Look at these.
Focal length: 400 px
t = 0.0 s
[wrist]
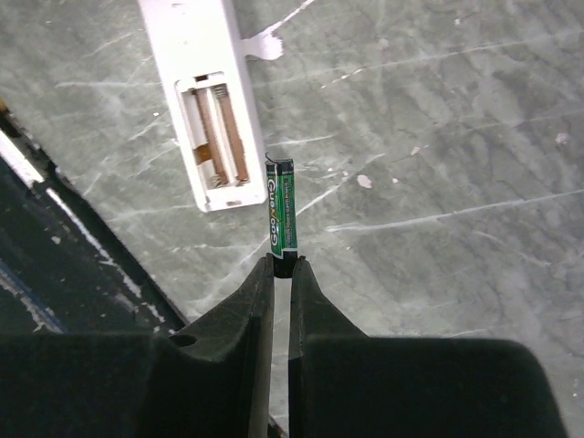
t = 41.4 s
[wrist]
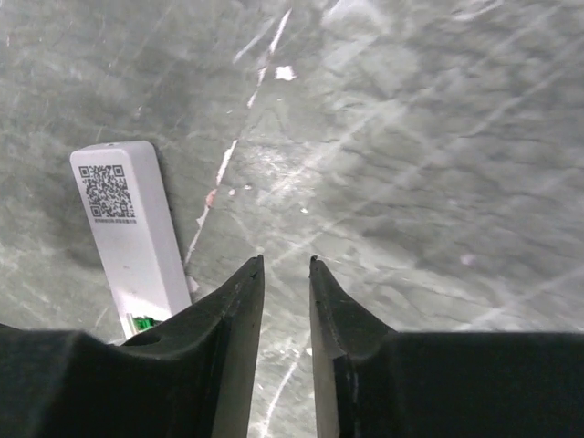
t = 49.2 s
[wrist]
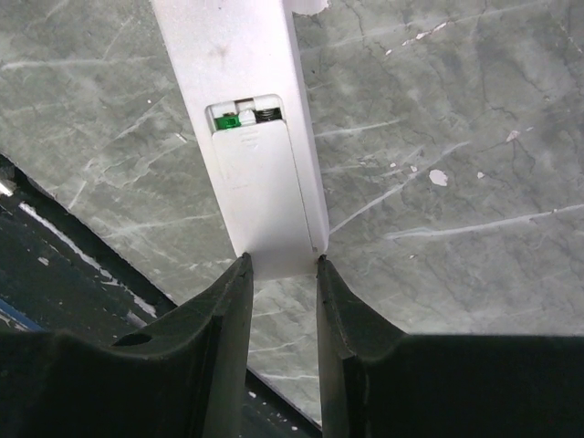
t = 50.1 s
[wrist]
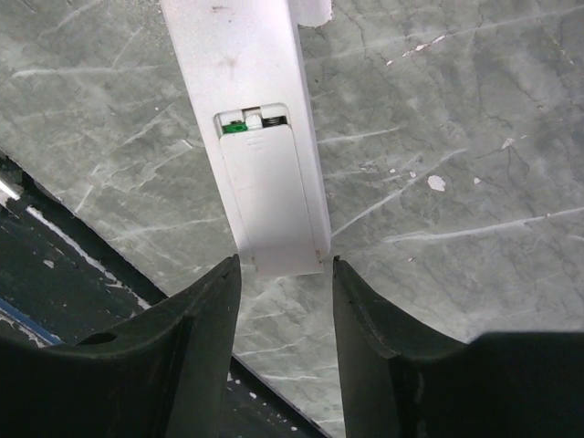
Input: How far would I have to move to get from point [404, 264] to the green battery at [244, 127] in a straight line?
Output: about 9.7 cm
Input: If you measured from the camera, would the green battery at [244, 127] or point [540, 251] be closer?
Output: the green battery at [244, 127]
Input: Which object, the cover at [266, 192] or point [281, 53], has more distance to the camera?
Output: the cover at [266, 192]
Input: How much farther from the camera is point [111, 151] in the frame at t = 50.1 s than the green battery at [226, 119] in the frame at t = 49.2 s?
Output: 3.5 cm
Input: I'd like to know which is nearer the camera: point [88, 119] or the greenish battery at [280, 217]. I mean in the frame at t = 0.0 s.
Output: the greenish battery at [280, 217]
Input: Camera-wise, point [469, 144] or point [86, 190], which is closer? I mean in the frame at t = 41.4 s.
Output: point [469, 144]
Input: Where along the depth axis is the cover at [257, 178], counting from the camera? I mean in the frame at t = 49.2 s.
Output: about 13.0 cm
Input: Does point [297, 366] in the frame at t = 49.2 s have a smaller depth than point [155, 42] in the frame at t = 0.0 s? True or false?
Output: false
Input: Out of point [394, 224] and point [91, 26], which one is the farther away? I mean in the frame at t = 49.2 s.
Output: point [394, 224]
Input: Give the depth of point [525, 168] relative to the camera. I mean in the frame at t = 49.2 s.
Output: about 14.4 cm
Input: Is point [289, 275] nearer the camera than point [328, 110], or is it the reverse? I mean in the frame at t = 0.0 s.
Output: point [289, 275]
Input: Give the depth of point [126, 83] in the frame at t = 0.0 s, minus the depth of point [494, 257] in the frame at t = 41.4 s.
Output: 2.7 cm
